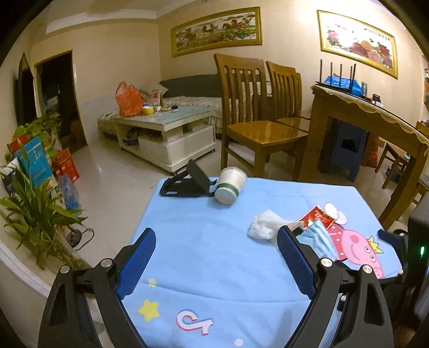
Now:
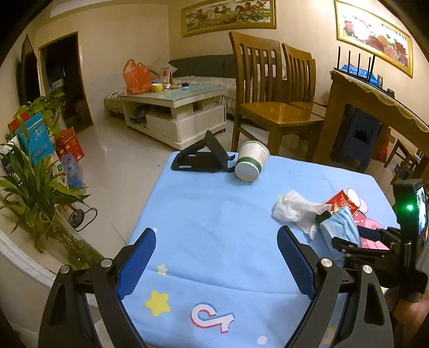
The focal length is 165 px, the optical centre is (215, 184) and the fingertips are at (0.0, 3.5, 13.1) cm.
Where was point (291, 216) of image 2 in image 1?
[265, 234]
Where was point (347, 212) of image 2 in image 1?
[318, 226]
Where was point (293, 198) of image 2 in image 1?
[267, 218]
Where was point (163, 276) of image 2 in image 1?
[153, 288]
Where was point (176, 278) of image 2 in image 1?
[164, 289]
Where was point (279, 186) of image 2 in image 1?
[256, 207]
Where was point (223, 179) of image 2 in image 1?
[205, 203]
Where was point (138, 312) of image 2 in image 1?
[134, 317]
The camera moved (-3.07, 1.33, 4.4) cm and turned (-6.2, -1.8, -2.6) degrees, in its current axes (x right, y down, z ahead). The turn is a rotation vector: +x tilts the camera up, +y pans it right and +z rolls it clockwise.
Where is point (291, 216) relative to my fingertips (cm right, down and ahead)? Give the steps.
Same point in image 1: (265, 234)
Lens distortion: too large to triangulate
Depth by eye ≈ 26.5 cm
Right of the camera ≈ 13.5 cm
Down from the camera ≈ 5.7 cm
From the fingertips = (right, down, depth) - fingertips = (13.5, 5.7, 26.5) - (0.0, 3.5, 13.1) = (13.5, 2.2, 13.4) cm
Between the fingers? no
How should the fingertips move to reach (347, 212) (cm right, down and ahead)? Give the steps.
Same point in image 1: (318, 226)
Lens distortion: too large to triangulate
Depth by eye ≈ 21.6 cm
Right of the camera ≈ 23.0 cm
Down from the camera ≈ 4.8 cm
From the fingertips = (right, down, depth) - fingertips = (23.0, 4.8, 21.6) - (0.0, 3.5, 13.1) = (23.0, 1.3, 8.5) cm
Between the fingers? no
